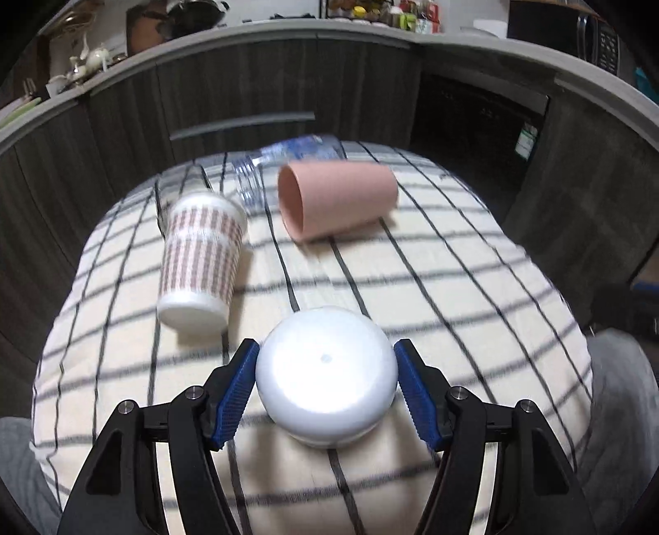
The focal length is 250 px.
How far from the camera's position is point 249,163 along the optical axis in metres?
0.24

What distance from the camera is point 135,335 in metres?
0.17

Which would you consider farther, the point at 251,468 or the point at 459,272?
the point at 459,272

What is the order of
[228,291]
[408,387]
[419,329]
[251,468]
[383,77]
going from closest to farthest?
1. [408,387]
2. [251,468]
3. [228,291]
4. [419,329]
5. [383,77]

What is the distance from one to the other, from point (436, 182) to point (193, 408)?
15.81 inches

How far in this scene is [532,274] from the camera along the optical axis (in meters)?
0.23

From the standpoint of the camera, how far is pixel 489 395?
0.471ft

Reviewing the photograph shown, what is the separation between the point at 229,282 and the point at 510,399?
22.9cm

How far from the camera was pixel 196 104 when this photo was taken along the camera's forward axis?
27.48 inches

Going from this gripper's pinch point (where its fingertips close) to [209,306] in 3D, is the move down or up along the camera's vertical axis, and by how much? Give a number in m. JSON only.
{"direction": "up", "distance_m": 0.018}

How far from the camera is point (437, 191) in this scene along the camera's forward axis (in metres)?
0.33

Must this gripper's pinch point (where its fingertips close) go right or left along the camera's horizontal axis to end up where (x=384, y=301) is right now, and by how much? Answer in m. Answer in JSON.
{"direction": "right", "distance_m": 0.047}

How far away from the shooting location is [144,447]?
5.0 centimetres

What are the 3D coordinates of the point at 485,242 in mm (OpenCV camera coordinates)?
(190, -44, 257)

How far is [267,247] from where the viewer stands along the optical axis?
9.34 inches

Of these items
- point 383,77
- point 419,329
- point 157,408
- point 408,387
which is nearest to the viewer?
point 157,408

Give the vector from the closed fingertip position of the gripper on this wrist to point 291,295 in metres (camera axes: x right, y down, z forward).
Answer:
(-0.028, -0.022, 0.072)

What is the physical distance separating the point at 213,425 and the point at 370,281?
17.5 cm

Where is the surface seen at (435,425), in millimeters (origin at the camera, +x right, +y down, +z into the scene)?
(34, 45, 63)

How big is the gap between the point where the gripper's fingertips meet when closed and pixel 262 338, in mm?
64

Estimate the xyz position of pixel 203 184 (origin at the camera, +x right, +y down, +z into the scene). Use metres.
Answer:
(-0.135, -0.105, 0.242)

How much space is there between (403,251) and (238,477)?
234 mm

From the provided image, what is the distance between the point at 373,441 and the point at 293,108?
3.370 ft

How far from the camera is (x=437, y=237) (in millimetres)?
257

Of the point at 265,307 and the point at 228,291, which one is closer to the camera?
the point at 228,291

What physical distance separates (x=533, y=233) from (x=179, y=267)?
0.66m
